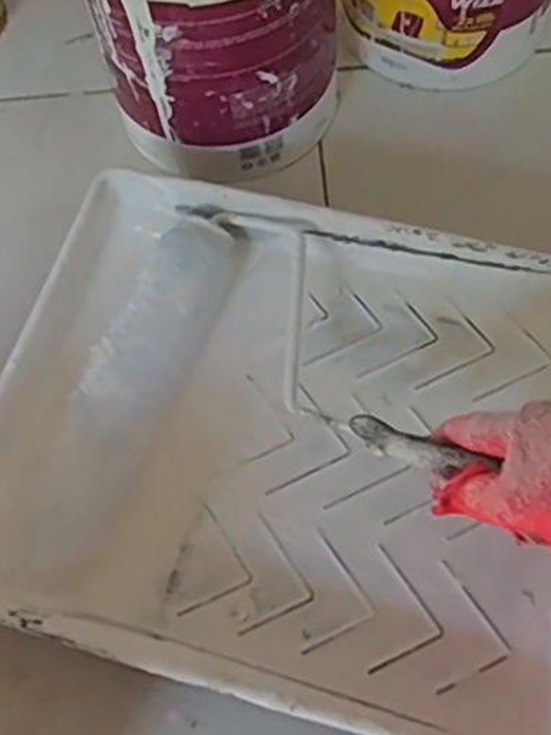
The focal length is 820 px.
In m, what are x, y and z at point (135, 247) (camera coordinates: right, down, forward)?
(-0.096, -0.083, 0.562)

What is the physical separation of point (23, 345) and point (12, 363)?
0.013 m

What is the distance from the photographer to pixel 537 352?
19.95 inches

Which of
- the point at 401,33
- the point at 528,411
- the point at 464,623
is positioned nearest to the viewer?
the point at 528,411

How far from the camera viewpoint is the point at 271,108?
0.558 metres

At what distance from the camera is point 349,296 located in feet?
1.759

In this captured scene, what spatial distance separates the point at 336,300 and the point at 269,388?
2.89 inches

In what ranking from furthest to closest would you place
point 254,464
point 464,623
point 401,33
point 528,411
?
point 401,33
point 254,464
point 464,623
point 528,411

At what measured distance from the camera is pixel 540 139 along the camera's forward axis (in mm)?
637

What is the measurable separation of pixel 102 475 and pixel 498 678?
24.2 cm

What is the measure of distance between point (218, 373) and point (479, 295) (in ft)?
0.569

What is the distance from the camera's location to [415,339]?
0.521 meters

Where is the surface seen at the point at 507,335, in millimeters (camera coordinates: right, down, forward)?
(147, -21, 512)

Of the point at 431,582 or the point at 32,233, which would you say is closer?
the point at 431,582

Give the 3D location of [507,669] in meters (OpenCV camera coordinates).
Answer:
(0.120, 0.154, 0.433)

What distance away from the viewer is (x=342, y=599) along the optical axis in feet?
1.517

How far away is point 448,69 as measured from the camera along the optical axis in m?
0.624

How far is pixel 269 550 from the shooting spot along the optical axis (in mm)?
479

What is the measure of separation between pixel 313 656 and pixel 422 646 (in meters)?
0.058

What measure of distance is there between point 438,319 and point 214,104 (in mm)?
208

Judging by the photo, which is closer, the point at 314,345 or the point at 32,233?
the point at 314,345

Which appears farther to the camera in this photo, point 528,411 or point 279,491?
point 279,491

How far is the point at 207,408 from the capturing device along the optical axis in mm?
508
